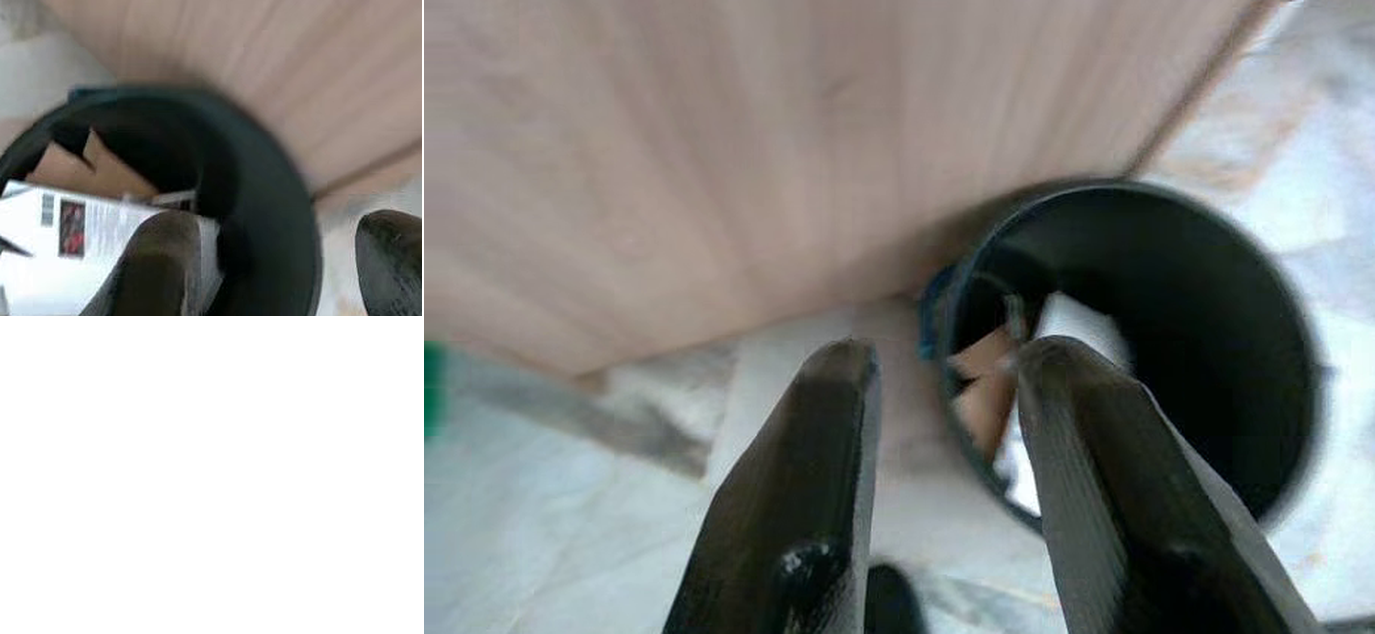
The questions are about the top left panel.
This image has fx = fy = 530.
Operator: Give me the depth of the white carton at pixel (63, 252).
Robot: 45.5 centimetres
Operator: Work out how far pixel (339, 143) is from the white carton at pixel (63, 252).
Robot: 25.1 centimetres
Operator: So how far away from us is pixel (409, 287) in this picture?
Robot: 7.6 centimetres
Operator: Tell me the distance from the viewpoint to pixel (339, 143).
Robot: 44.8 centimetres
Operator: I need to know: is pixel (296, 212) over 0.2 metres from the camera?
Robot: yes
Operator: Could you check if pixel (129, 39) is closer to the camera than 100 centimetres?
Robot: yes
